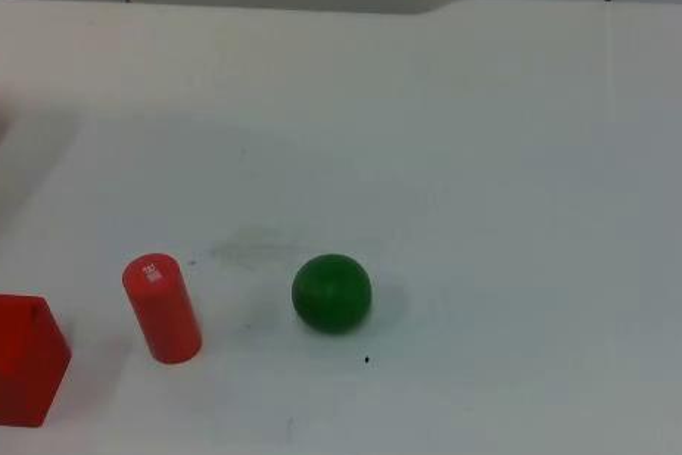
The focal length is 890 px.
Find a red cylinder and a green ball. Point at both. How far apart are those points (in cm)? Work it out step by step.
Red cylinder: at (153, 280), depth: about 45.6 cm
Green ball: at (333, 284), depth: about 48.7 cm
Offset across the image: about 8.8 cm
Depth offset = 48.7 - 45.6 = 3.1 cm
Distance = sqrt(offset across the image^2 + depth offset^2) = sqrt(8.8^2 + 3.1^2) = 9.3 cm
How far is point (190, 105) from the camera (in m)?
0.65
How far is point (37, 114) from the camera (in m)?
0.65
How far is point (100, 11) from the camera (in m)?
0.73
